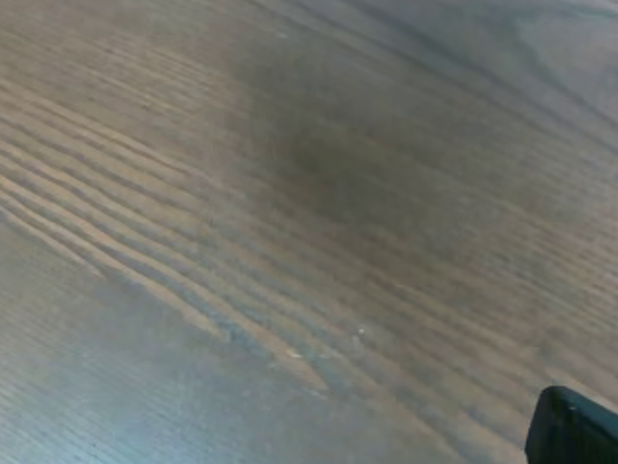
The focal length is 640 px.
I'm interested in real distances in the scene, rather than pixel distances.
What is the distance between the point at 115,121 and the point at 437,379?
236 mm

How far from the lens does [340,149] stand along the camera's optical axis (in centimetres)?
38.4

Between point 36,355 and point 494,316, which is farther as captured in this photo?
point 494,316

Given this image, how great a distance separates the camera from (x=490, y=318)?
370 mm

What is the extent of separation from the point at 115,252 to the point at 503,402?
0.226 m

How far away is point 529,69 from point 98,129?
0.882ft

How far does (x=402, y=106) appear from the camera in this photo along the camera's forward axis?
0.396 metres

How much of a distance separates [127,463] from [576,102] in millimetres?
336

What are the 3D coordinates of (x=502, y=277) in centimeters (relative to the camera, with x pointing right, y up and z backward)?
(10.6, -2.5, -37.6)

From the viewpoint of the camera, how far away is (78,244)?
351 millimetres

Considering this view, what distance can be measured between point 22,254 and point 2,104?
9.7cm

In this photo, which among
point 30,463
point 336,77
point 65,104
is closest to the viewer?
point 30,463

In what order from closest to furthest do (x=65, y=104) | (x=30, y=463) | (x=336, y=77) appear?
(x=30, y=463) → (x=65, y=104) → (x=336, y=77)

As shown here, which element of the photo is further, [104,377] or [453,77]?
[453,77]

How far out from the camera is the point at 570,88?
0.411 m

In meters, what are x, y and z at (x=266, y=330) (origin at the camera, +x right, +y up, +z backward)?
(-0.025, -0.054, -0.353)

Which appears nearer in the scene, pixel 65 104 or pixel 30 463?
pixel 30 463

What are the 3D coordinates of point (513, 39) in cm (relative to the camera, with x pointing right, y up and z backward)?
(12.7, 12.2, -41.6)

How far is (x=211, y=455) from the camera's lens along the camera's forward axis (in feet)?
1.095

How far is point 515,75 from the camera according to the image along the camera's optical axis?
0.409m

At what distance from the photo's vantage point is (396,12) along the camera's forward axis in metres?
0.412

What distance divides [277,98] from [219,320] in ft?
0.457

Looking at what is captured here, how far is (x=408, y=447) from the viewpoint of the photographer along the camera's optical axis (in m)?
0.348
